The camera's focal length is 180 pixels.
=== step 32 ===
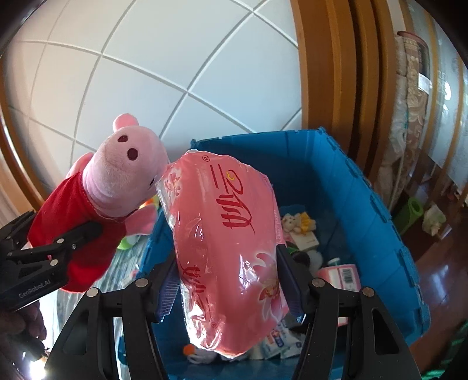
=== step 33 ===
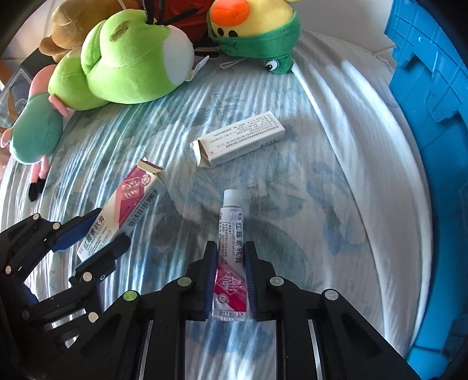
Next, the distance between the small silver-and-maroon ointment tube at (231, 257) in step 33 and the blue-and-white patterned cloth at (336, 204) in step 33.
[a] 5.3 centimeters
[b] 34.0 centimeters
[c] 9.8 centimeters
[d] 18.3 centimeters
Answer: c
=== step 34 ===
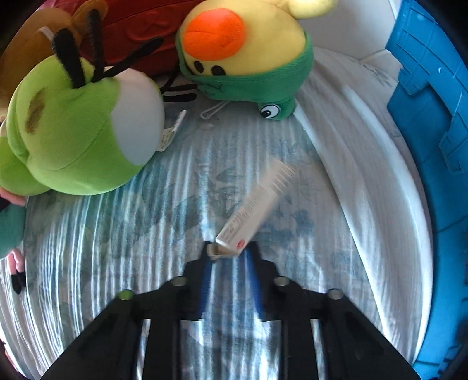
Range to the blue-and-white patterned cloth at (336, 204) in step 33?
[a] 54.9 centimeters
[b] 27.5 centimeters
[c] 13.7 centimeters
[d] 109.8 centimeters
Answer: c
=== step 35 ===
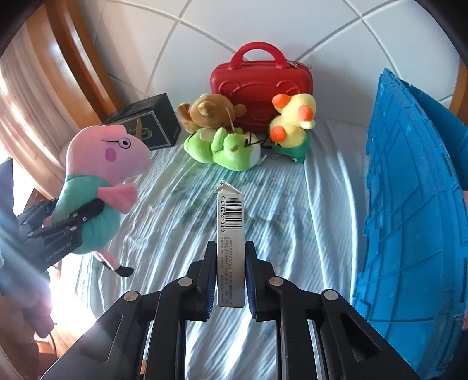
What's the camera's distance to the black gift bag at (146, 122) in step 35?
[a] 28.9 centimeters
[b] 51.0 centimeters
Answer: b
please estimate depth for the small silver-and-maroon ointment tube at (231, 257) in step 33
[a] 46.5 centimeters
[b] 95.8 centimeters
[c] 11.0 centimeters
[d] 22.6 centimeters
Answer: c
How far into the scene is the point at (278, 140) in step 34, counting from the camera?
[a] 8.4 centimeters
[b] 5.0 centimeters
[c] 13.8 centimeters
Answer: c
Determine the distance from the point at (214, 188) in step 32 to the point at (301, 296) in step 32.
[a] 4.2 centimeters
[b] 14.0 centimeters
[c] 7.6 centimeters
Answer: c
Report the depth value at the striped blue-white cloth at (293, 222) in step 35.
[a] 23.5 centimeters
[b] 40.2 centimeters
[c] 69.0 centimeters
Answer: b
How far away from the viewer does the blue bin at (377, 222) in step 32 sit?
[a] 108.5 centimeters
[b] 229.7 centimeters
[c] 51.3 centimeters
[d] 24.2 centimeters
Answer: d
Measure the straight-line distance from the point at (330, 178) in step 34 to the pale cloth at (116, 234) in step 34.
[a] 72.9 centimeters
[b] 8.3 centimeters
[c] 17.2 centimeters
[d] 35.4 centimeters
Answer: c
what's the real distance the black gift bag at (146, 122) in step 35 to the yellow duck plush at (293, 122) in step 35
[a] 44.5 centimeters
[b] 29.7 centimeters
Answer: a
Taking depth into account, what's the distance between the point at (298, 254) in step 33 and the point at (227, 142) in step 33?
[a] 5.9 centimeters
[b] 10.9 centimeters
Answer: b
